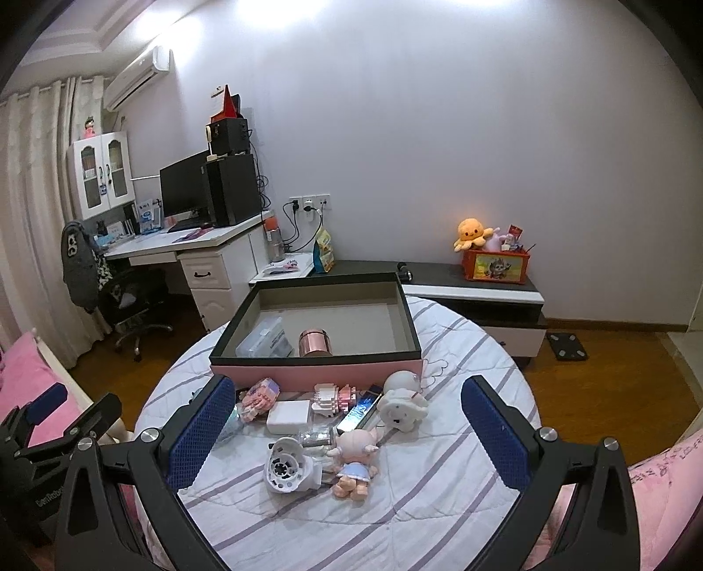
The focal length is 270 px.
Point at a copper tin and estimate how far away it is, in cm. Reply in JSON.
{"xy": [314, 343], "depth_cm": 36.5}
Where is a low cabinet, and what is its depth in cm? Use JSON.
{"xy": [475, 286], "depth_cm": 118.6}
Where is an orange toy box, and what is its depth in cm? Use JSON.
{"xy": [497, 264], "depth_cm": 115.7}
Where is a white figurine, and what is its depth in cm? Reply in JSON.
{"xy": [402, 402], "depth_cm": 26.4}
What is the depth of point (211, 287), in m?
1.24
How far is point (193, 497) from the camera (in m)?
0.20
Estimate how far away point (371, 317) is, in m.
0.48
